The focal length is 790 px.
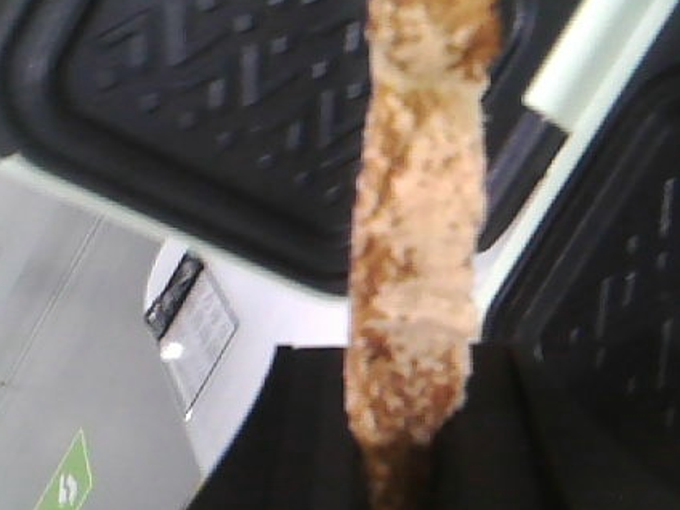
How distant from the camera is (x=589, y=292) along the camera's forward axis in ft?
0.765

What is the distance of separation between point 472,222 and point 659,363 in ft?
0.465

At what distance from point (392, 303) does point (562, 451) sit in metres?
0.025

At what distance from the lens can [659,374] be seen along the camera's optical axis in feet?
0.682

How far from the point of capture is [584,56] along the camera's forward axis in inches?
9.92

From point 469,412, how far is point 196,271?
0.503m

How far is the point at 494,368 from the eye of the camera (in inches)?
4.29

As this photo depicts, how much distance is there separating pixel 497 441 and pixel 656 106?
0.569 ft

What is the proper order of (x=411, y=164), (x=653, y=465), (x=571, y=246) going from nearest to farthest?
(x=411, y=164), (x=653, y=465), (x=571, y=246)

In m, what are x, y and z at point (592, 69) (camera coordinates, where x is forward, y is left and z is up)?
(0.252, -0.083, 0.061)

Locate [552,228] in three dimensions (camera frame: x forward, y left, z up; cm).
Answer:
(25.0, -6.8, 0.8)

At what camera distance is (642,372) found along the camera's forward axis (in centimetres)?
21.2

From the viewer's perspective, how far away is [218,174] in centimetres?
23.7

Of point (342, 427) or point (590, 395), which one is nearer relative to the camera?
point (342, 427)

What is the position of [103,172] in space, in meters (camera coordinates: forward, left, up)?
(0.226, 0.066, 0.023)

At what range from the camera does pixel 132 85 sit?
22.1cm

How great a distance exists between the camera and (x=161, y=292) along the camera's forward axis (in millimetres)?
625

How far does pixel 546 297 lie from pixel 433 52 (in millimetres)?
172

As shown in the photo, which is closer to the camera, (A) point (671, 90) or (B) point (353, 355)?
(B) point (353, 355)

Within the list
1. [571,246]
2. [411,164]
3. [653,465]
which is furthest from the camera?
[571,246]

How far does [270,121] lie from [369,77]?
0.035 meters

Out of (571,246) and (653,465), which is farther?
(571,246)

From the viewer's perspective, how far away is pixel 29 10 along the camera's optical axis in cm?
20.4
